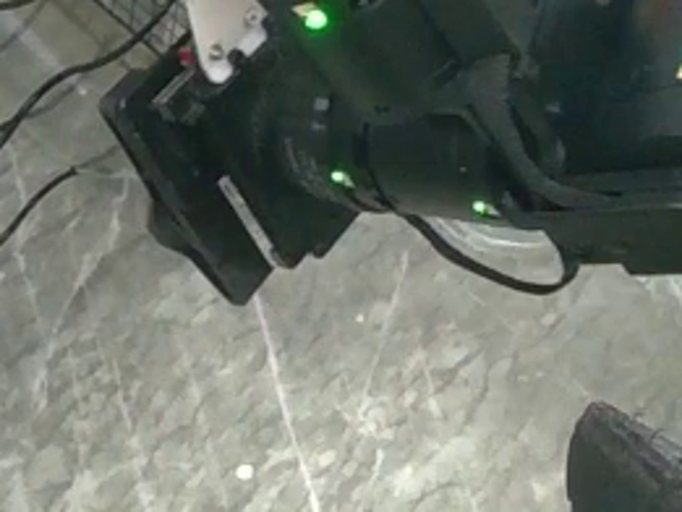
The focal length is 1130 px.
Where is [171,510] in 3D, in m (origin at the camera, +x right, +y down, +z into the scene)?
(-0.077, 0.115, 0.504)

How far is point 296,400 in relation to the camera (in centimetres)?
53.9

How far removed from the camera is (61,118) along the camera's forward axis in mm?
566

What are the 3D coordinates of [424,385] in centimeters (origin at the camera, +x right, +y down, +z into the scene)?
(4.0, 6.4, 55.9)

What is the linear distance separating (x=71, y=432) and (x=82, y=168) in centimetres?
13.4

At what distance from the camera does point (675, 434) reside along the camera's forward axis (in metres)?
0.583

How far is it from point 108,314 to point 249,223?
0.415 ft

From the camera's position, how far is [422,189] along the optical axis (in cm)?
34.0

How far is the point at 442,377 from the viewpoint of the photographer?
0.563 m

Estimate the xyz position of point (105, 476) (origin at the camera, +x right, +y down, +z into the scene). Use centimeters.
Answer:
(-10.6, 10.0, 50.2)

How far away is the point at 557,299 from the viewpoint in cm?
59.8

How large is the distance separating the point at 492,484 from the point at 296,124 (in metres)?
0.245

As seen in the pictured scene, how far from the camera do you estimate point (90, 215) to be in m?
0.550

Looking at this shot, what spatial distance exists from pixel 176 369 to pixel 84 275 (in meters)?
0.064

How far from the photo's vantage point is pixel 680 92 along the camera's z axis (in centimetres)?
29.1

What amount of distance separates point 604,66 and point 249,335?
0.277m

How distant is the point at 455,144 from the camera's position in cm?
31.6
